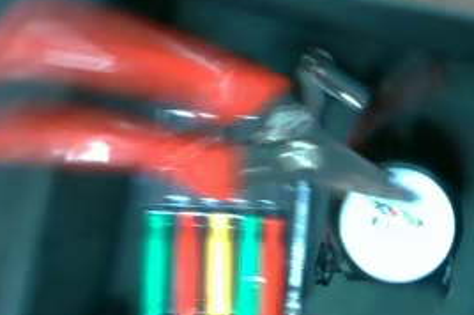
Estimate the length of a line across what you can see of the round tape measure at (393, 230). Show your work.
Real span ≈ 4.6 cm
Opposite edges: (355, 261), (443, 191)
Apparent span = sqrt((443 - 355)^2 + (261 - 191)^2) = 112 px
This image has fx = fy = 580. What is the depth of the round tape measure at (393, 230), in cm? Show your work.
Distance = focal length * real span / apparent span = 580 * 4.6 / 112 = 23.8 cm
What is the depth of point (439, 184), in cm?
23.7
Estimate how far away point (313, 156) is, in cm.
21.1
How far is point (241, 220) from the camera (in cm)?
27.0
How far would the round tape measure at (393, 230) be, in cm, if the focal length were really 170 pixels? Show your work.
Distance = focal length * real span / apparent span = 170 * 4.6 / 112 = 7.0 cm
